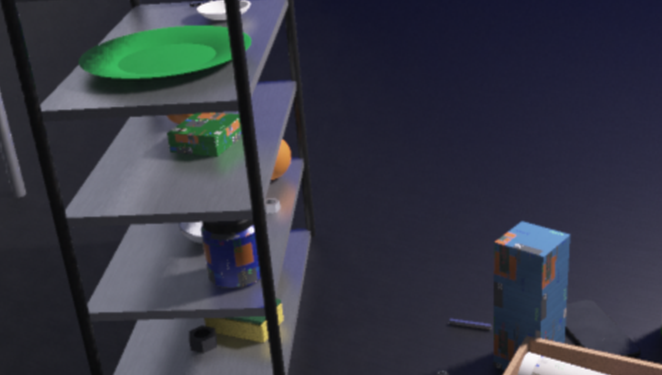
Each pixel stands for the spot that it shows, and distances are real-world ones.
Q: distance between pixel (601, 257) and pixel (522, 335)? 0.37 m.
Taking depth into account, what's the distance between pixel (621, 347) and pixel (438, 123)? 0.92 m.
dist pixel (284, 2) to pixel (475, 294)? 0.55 m.
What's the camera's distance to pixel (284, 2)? 1.46 m.
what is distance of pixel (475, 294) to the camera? 1.46 m.
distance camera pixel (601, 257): 1.53 m.
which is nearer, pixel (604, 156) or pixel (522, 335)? Pixel (522, 335).
